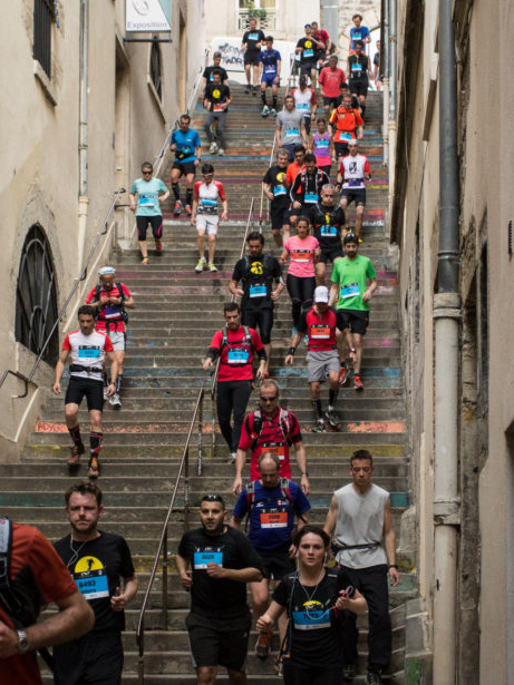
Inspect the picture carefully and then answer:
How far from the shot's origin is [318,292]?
51.4ft

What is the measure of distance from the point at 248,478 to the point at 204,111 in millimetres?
21357

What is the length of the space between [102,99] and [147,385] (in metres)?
6.69

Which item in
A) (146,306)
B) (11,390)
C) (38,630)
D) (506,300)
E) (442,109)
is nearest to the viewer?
(38,630)

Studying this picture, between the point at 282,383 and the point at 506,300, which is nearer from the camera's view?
the point at 506,300

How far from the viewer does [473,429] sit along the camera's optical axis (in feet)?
27.3

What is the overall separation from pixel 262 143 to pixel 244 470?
1527 centimetres

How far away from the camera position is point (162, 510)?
13480 mm

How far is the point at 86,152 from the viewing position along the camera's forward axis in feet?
66.1

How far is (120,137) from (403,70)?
30.8 feet

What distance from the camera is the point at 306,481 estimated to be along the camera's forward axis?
12043 millimetres

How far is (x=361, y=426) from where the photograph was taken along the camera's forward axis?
15719mm

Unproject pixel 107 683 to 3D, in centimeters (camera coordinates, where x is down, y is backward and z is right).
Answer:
(205, -848, -90)

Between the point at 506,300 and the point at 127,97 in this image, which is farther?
the point at 127,97

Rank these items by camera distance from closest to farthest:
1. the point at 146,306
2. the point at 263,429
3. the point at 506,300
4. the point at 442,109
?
the point at 506,300
the point at 442,109
the point at 263,429
the point at 146,306

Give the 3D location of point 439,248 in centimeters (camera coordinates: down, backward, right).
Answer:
(-61, -913, 119)

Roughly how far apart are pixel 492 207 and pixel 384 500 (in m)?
4.45

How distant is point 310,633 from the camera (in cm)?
892

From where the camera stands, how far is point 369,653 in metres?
10.6

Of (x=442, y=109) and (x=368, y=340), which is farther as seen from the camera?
(x=368, y=340)

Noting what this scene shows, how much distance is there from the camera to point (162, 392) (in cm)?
1685

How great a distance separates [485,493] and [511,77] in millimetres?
2237

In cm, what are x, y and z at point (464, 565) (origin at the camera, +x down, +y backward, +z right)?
(132, -834, 123)
